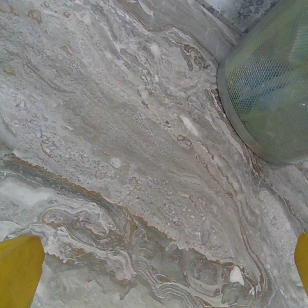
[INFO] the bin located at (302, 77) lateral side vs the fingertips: Right.
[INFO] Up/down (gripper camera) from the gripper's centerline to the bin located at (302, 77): Up.
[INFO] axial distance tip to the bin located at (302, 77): 0.212 meters.
